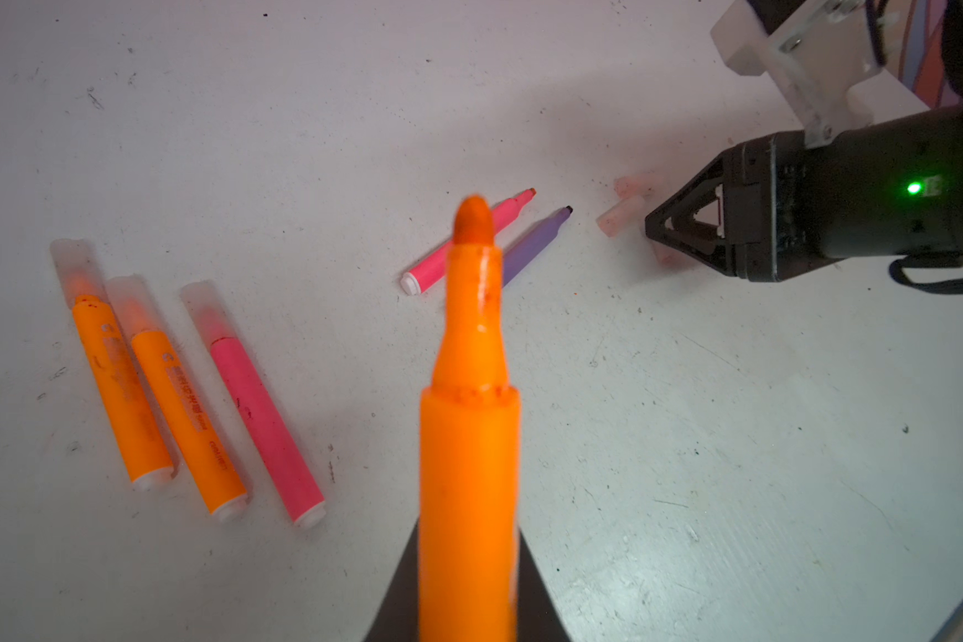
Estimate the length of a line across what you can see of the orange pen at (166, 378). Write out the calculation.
Actual span ≈ 13.7 cm
Edge pixels: (117, 277), (234, 515)
Span in pixels = √((234 - 117)² + (515 - 277)²) = 265 px
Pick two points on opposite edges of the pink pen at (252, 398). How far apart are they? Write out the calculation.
Actual span ≈ 14.1 cm
Edge pixels: (195, 283), (315, 524)
Span in pixels = √((315 - 195)² + (524 - 283)²) = 269 px
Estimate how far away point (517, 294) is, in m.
0.247
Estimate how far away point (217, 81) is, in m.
0.278
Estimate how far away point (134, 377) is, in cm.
18.1
